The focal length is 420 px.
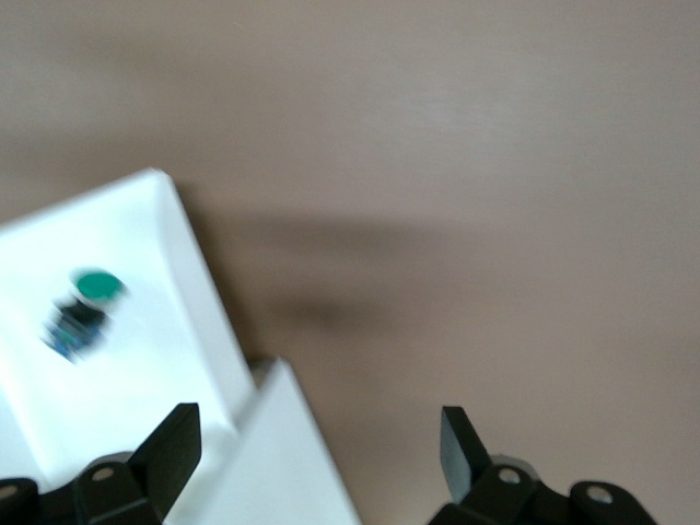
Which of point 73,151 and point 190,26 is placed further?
point 73,151

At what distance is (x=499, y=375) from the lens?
1.477 ft

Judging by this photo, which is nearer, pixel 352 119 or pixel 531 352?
pixel 352 119

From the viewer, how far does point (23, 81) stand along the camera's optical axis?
426mm

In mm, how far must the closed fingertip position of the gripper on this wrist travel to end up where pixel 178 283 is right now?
247

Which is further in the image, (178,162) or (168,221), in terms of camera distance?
(178,162)

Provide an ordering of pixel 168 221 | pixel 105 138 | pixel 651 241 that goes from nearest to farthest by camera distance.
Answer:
pixel 168 221 < pixel 651 241 < pixel 105 138

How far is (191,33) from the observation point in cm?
40.0

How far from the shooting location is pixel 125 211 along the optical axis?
1.262 feet

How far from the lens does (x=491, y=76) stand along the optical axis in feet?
1.259

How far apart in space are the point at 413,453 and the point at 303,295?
222 millimetres

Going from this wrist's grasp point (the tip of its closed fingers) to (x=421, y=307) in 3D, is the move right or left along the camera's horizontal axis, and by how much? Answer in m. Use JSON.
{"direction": "right", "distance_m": 0.082}

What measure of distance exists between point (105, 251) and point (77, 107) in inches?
6.19

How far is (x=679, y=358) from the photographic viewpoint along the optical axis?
42.7cm

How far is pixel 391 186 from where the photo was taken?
415 mm

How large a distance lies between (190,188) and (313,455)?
1.013ft

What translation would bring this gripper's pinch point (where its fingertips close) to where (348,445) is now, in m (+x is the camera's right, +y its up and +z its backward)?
(0.006, -0.150, -0.324)

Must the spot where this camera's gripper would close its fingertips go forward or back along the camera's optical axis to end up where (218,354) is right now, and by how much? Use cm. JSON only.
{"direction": "forward", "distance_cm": 21.0}

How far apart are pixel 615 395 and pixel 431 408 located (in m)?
0.193

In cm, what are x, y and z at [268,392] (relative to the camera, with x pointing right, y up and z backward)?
(-7.9, -12.1, -39.8)

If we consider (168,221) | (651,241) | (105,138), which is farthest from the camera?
(105,138)

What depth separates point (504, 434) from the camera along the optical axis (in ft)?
1.526

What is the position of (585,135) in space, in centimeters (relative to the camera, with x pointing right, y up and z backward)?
(21.5, 11.9, -38.8)

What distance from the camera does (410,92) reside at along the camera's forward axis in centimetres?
39.4

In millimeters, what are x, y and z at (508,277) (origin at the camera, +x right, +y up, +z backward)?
(156, -13, -425)

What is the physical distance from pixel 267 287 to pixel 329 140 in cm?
16.5

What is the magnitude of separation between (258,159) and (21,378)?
344 millimetres
